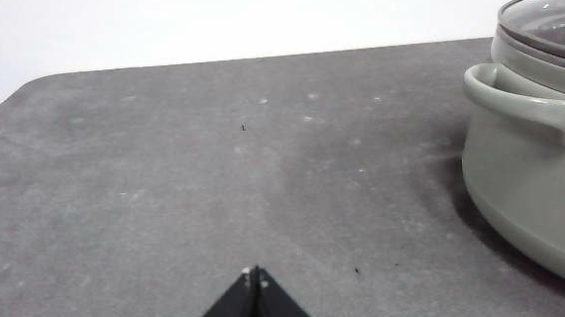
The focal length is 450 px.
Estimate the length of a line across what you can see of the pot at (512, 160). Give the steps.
Real size ≈ 17.4 cm
Edge pixels: (513, 1), (513, 245)
Size in the image = 245 − 1 = 244 px
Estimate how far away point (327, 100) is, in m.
0.571
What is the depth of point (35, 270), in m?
0.332
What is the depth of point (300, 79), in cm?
64.8
